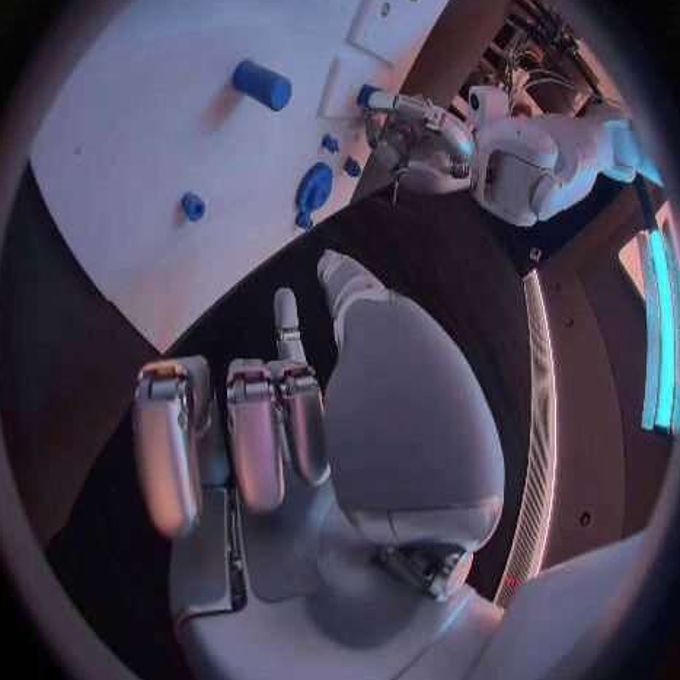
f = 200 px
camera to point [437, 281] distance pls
approximately 38.9 inches
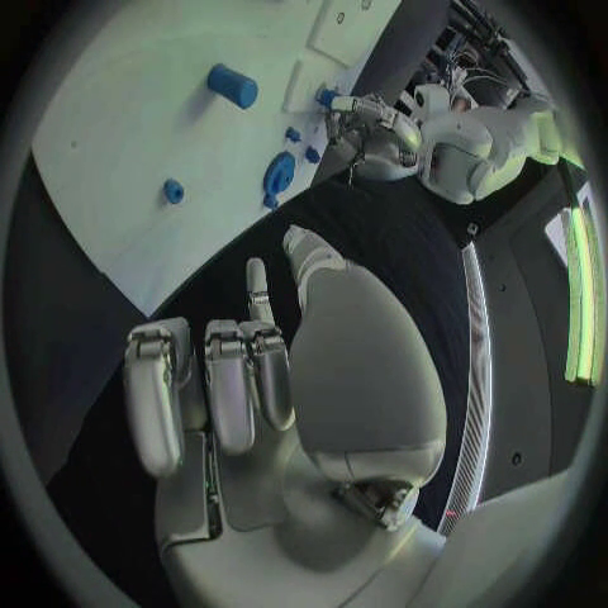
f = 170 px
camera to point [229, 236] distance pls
approximately 9.6 inches
